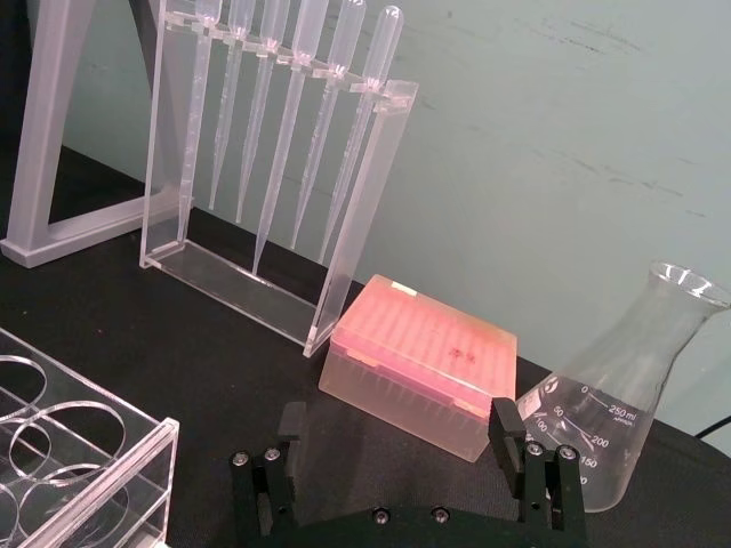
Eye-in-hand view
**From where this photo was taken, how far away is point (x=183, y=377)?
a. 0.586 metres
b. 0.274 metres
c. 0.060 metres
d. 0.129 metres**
b

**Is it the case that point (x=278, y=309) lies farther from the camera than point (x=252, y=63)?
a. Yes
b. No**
b

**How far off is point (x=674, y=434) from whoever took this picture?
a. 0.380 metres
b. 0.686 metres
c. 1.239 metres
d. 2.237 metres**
a

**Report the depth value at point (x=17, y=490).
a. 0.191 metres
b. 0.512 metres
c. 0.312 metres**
a

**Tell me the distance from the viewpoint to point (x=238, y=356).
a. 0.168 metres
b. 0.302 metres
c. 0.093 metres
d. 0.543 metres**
b

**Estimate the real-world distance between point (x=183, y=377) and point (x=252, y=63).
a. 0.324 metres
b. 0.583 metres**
b

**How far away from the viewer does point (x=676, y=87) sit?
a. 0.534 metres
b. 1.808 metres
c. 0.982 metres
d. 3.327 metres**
a

